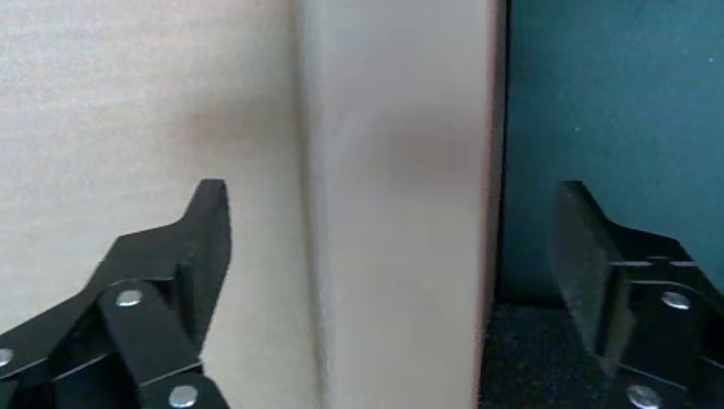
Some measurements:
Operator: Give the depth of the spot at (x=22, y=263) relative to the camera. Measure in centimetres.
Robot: 21.5 cm
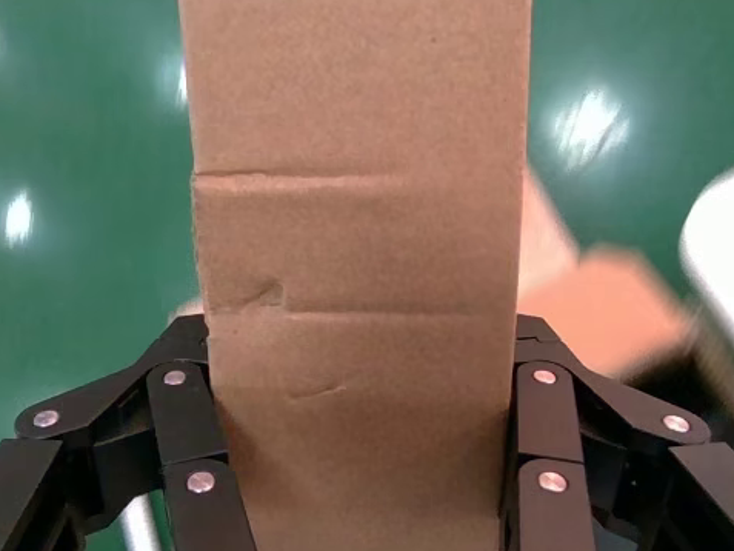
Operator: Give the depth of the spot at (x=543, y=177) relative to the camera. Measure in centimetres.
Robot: 58.6 cm
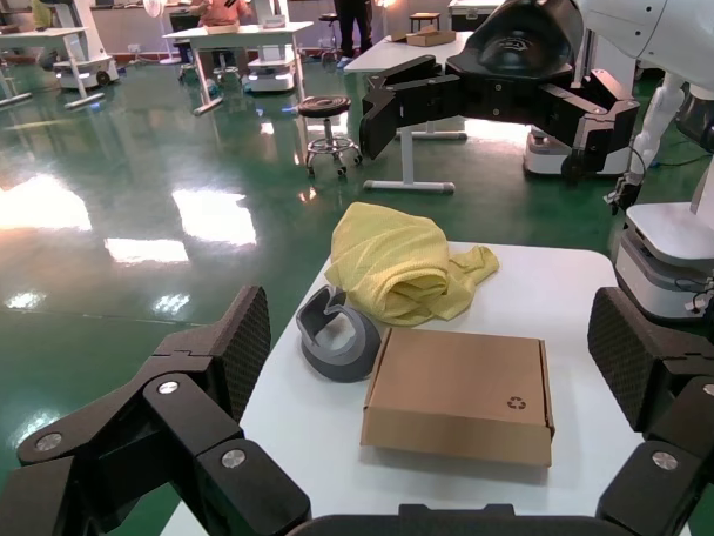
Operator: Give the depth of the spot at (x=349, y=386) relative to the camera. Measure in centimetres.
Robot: 75.2 cm
